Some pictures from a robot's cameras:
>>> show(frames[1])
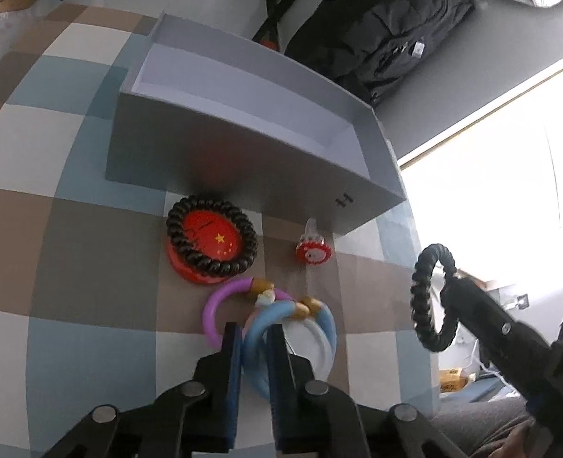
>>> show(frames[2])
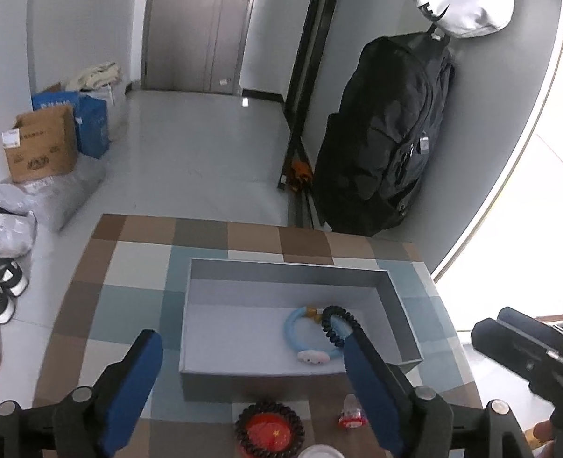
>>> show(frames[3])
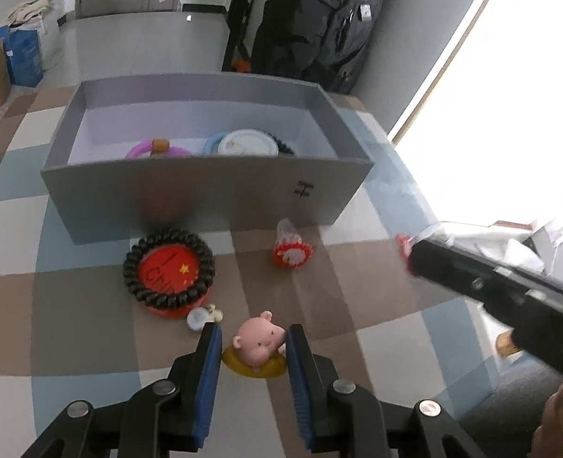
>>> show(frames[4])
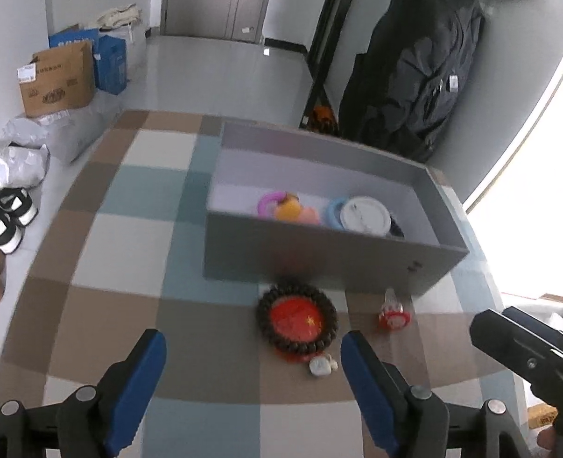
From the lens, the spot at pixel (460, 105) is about 45.1 centimetres away.
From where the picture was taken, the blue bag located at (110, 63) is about 91.6 centimetres away.
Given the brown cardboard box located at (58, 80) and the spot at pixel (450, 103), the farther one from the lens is the brown cardboard box located at (58, 80).
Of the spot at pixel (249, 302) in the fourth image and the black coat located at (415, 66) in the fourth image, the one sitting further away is the black coat located at (415, 66) in the fourth image.
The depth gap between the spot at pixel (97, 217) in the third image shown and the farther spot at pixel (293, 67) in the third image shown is 34.5 centimetres.
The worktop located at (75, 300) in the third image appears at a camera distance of 12.4 centimetres.
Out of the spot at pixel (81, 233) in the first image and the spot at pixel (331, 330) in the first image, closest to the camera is the spot at pixel (81, 233) in the first image.
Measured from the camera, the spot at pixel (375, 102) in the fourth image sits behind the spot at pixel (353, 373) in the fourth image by 41.0 centimetres.
